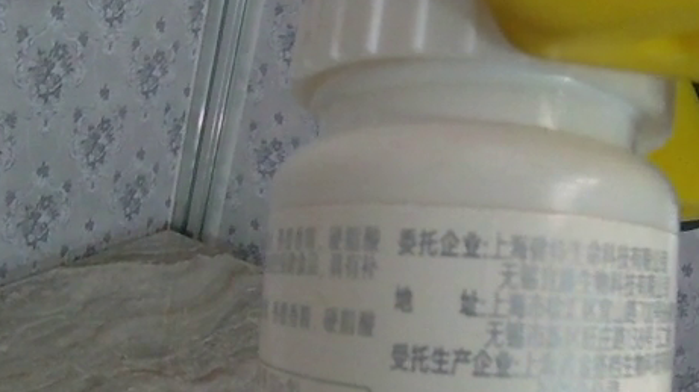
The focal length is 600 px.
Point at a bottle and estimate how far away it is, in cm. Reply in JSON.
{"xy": [464, 382], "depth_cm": 5.3}
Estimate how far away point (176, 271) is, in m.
0.572
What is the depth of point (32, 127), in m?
0.471
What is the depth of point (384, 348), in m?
0.054
